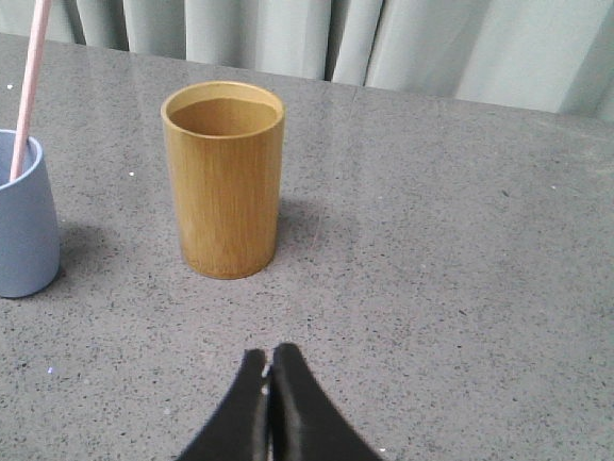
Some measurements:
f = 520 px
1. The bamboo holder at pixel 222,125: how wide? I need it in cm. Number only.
7.6
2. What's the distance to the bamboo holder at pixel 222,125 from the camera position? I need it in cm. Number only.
39.3
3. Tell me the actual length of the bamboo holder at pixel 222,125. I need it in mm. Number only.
145
